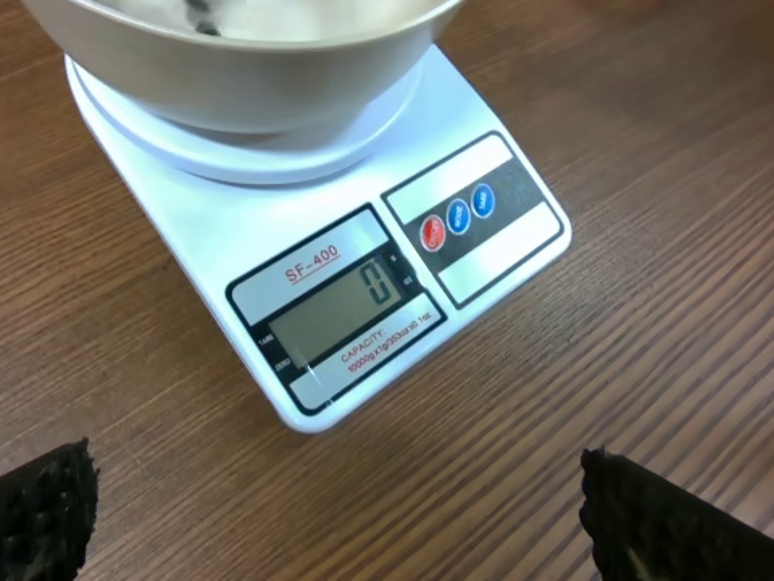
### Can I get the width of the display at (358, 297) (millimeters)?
About 19 millimetres, judging by the image.

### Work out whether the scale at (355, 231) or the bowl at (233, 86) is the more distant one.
The scale.

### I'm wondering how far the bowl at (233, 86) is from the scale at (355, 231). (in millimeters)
Around 80 millimetres, point to point.

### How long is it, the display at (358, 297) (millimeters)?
About 49 millimetres.

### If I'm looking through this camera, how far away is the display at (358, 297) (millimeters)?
199 millimetres or so.

